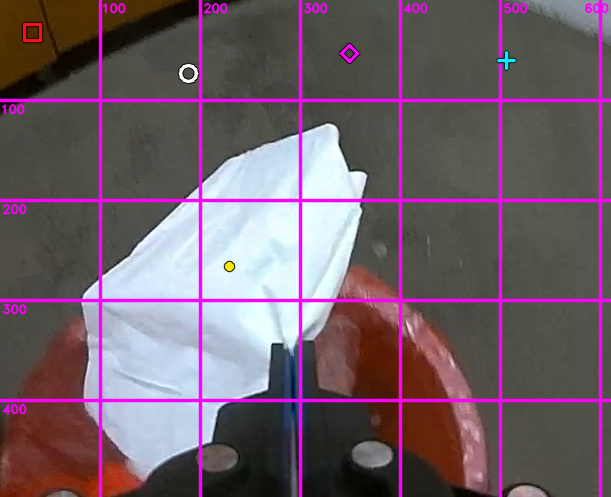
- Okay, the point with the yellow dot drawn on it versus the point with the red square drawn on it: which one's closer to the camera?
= point with the yellow dot drawn on it
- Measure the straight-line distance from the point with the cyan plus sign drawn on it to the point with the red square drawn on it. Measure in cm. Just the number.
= 112
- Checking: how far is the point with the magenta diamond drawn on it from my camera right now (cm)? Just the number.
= 109
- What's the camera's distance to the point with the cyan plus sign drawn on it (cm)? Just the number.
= 106
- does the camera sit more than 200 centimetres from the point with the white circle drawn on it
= no
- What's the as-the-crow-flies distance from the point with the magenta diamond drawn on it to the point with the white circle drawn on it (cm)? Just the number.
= 37
